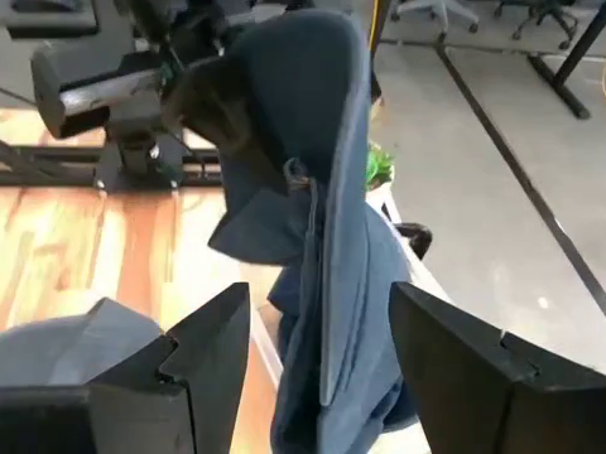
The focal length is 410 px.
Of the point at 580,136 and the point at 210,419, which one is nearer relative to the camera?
the point at 210,419

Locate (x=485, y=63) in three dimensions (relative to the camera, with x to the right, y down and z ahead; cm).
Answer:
(130.6, -117.4, 295.6)

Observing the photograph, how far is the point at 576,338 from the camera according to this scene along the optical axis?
1588mm

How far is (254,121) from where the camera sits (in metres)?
0.210

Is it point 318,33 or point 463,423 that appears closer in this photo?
point 463,423

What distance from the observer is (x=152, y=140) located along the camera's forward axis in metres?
0.580

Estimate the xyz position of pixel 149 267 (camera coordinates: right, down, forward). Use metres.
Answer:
(-0.208, 0.055, 0.542)

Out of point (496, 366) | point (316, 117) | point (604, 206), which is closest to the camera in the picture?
point (496, 366)

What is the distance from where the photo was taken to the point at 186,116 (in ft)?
0.703

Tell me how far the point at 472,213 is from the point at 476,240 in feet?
0.547

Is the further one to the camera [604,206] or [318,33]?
[604,206]

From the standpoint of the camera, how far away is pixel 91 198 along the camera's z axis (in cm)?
60.0

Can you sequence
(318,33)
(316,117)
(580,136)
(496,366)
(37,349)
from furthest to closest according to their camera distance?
(580,136), (37,349), (316,117), (318,33), (496,366)

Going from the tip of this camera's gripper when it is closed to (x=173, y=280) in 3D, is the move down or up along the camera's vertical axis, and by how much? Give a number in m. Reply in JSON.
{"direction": "down", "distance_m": 0.053}

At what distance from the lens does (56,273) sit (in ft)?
1.689

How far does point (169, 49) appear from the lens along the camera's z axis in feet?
0.628

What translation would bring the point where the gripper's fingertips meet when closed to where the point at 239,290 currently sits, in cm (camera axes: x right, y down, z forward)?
(-2.2, -0.3, -1.1)

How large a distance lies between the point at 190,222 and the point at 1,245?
25.0cm

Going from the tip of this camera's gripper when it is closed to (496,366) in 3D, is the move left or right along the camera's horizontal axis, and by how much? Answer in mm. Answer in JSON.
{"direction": "right", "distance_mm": 23}

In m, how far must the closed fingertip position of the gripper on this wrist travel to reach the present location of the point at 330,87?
0.102

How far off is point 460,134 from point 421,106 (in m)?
0.300

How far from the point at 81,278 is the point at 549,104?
9.948 ft

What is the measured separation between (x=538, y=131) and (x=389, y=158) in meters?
2.396

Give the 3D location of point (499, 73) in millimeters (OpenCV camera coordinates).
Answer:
(1370, -1074, 2886)

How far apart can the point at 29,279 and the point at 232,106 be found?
452 millimetres

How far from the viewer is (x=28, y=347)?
1.360 feet

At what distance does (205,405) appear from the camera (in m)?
0.065
